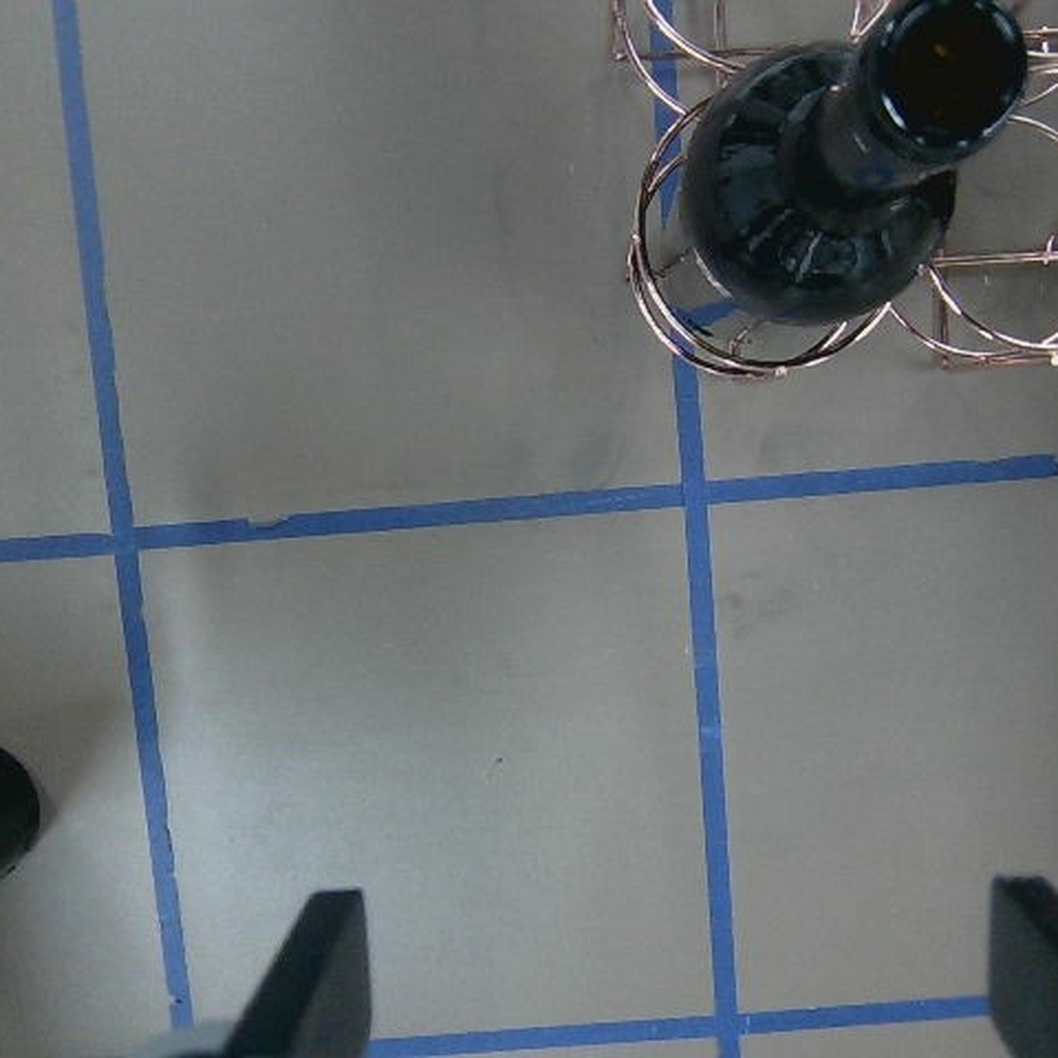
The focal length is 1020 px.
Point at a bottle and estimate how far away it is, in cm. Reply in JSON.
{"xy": [827, 148], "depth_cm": 20.7}
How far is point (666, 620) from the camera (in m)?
0.438
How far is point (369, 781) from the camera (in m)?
0.447
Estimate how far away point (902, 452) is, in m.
0.430
